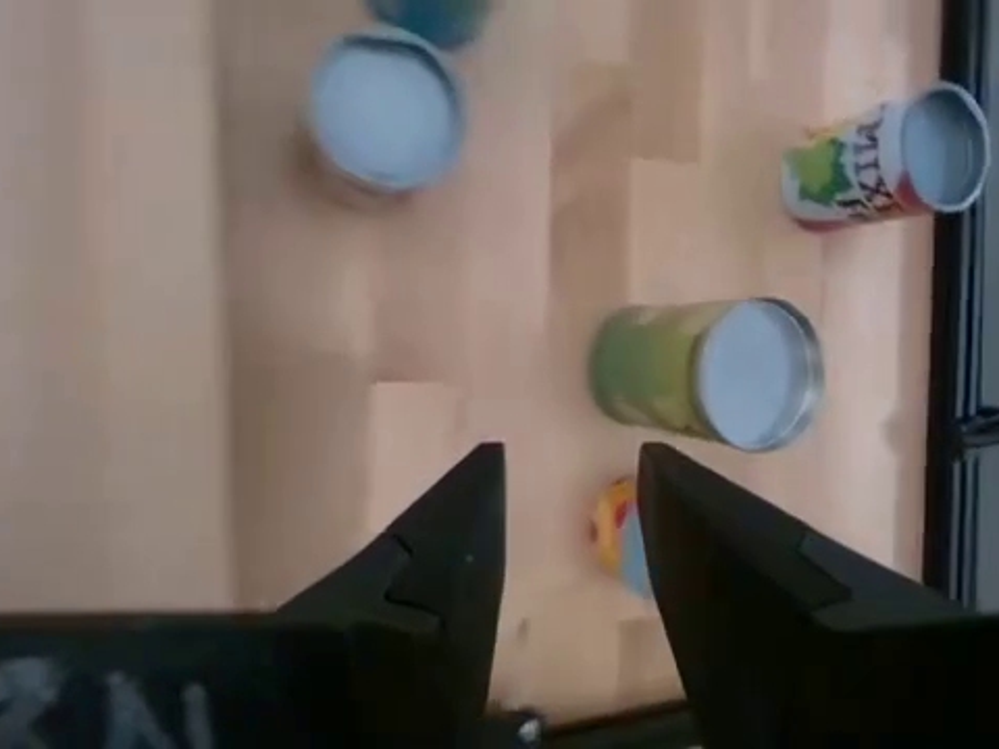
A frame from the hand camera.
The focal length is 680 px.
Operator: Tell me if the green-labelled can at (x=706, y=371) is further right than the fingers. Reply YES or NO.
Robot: YES
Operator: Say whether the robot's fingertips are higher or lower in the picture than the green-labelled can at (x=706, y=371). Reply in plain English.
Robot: In the picture, the robot's fingertips appear lower than the green-labelled can at (x=706, y=371).
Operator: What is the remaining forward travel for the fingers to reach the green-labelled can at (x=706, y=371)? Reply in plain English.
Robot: Looks like 16.3 cm.
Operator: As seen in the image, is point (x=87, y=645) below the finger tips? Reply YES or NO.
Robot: YES.
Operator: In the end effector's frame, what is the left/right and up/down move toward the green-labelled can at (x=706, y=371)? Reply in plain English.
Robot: It's 7.1 cm to the right and 4.1 cm down in the gripper's frame.
